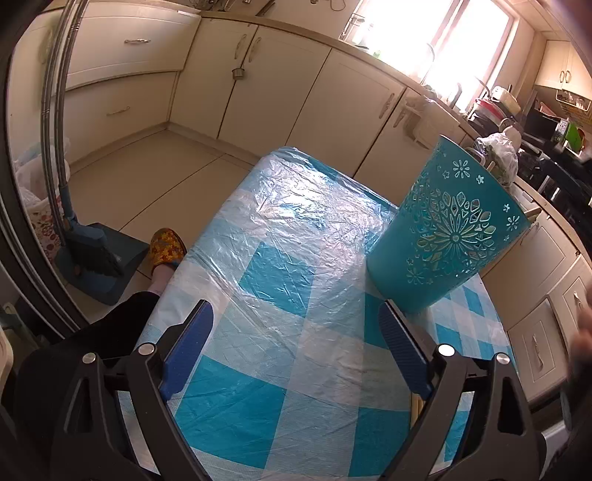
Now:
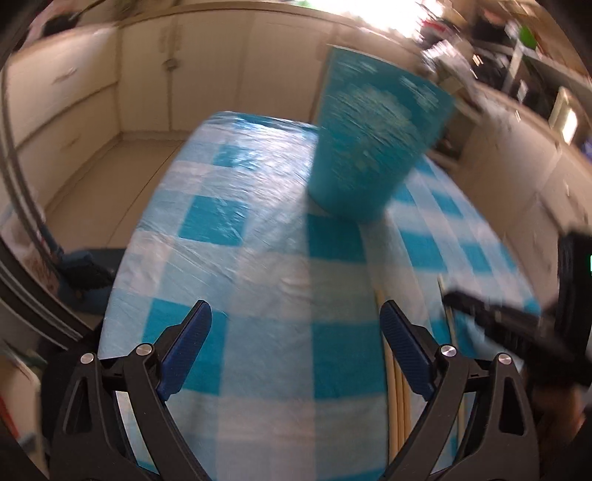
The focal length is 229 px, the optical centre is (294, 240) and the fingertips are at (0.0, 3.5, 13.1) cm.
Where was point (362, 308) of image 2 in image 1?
[401, 398]
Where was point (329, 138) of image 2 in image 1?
[412, 226]
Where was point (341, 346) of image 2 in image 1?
[378, 430]
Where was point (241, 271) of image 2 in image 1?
[302, 345]
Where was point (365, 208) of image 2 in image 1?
[417, 300]
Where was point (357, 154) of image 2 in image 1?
[435, 251]
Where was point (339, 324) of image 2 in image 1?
[381, 411]
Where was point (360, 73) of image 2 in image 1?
[466, 178]
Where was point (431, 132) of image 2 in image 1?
[502, 250]
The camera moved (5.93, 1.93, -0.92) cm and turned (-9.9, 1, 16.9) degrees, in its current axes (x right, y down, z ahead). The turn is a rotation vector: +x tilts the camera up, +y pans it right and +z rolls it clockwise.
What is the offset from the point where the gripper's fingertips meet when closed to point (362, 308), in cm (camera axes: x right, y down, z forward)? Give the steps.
In image 1: (401, 398)
Lens distortion: too large to triangulate
Depth by eye ≈ 16.5 cm
Right of the camera ≈ 5.3 cm
Down from the camera ≈ 5.2 cm
Offset = (right, down, depth) - fingertips = (5.3, 5.2, 16.5) - (0.0, 3.5, 13.1) = (5.3, 1.7, 3.4) cm
Between the fingers? no
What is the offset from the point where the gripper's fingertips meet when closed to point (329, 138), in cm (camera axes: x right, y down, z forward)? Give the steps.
In image 1: (412, 226)
Lens distortion: too large to triangulate
Depth by eye ≈ 18.7 cm
Right of the camera ≈ 3.1 cm
Down from the camera ≈ -9.1 cm
Offset = (right, down, depth) - fingertips = (3.1, -9.1, 18.7) - (0.0, 3.5, 13.1) = (3.1, -12.6, 5.6) cm
Between the fingers? no
